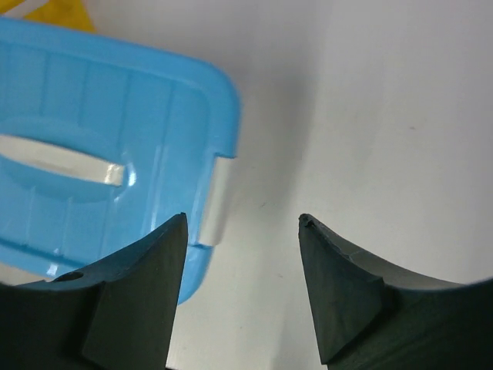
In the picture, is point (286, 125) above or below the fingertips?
above

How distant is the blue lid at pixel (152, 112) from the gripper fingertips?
approx. 16.5 cm

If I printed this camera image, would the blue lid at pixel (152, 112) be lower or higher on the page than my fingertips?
higher

